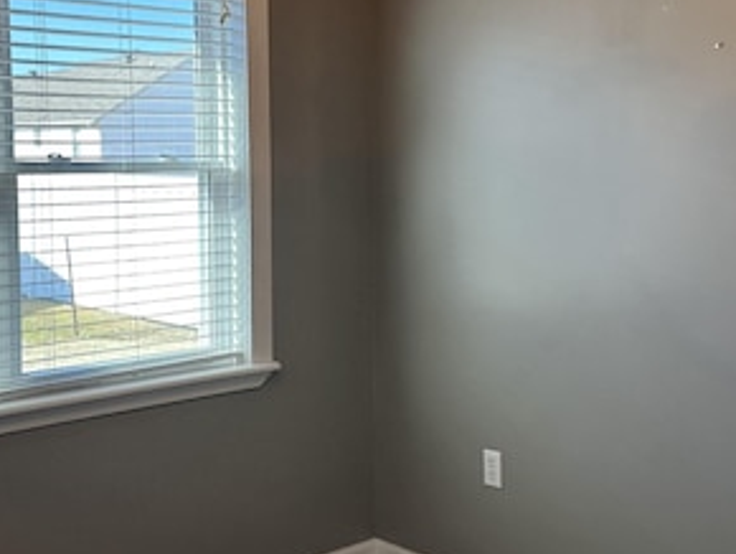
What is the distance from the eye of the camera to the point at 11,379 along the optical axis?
2853 millimetres

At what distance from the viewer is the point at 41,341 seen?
9.55ft

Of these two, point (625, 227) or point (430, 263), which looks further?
point (430, 263)

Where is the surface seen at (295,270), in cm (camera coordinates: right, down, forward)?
(-23, -2, 343)

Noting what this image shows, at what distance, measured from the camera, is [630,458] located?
9.86 ft

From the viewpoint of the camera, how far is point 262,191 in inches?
130

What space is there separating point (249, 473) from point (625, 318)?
1243 millimetres

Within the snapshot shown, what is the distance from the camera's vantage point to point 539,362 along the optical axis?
3202 mm

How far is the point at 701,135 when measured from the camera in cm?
276

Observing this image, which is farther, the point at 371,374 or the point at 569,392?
the point at 371,374

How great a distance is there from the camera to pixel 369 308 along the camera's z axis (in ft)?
12.0

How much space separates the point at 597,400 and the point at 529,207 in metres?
0.58

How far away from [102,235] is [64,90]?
0.41 metres

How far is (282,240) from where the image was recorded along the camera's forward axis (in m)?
3.39

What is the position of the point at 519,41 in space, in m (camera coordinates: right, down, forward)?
(0.44, -0.68, 3.13)

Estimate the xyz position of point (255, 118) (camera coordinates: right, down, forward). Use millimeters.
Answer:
(-342, -481, 3255)

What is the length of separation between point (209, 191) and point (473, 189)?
801mm

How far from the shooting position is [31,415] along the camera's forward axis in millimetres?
2854

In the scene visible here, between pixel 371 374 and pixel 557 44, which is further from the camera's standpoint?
pixel 371 374

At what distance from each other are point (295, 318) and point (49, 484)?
3.04ft

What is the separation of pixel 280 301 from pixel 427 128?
72 cm
